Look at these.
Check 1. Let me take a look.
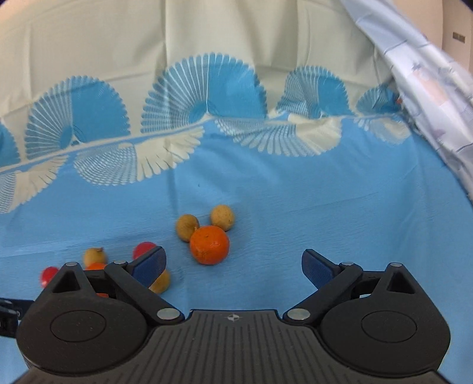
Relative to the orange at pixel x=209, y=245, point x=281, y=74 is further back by 22.9 cm.
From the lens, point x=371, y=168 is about 32.7 cm away.
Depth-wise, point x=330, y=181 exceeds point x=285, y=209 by 4.3 cm.
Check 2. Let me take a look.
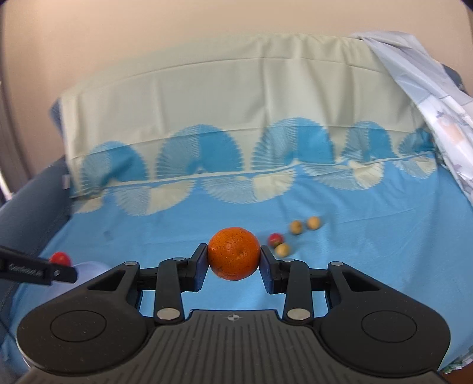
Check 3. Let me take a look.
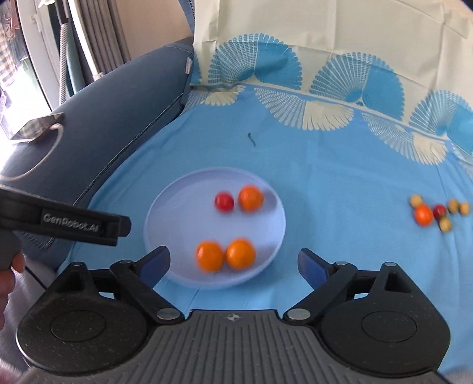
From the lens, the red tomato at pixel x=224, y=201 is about 31.8 cm away.
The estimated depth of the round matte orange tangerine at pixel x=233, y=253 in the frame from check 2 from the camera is 12.5 cm.
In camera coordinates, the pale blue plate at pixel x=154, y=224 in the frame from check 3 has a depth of 30.4 cm.
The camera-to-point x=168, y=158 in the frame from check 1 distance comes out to 34.0 cm.
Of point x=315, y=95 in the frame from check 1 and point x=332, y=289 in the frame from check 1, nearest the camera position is point x=332, y=289 in the frame from check 1.
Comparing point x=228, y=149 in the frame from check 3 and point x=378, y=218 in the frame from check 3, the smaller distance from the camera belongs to point x=378, y=218 in the frame from check 3.
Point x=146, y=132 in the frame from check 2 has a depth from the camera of 61.0 cm.
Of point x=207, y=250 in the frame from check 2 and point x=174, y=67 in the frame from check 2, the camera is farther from point x=174, y=67 in the frame from check 2.
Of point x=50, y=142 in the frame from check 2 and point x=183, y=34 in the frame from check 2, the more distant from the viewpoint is point x=50, y=142 in the frame from check 2.
